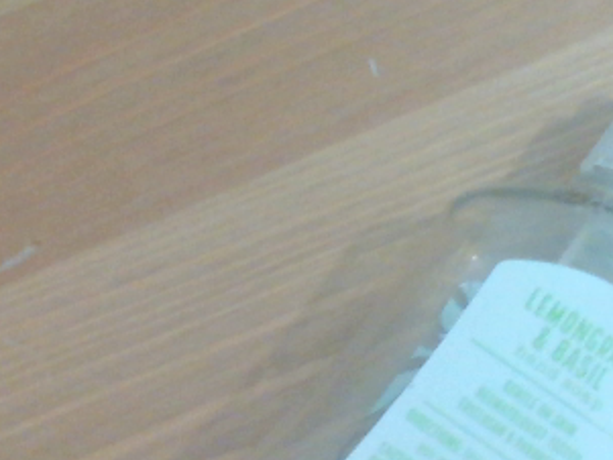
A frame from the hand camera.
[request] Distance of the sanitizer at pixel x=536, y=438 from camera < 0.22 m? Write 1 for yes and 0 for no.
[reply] 1
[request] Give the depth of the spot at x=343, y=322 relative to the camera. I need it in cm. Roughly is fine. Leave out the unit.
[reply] 22
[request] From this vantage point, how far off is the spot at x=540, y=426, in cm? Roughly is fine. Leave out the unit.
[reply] 17
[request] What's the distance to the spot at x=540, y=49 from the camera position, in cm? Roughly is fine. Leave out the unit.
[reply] 22
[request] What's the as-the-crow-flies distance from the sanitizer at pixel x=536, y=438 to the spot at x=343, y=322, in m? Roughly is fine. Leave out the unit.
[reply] 0.05
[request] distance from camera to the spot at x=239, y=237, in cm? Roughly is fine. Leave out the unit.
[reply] 22
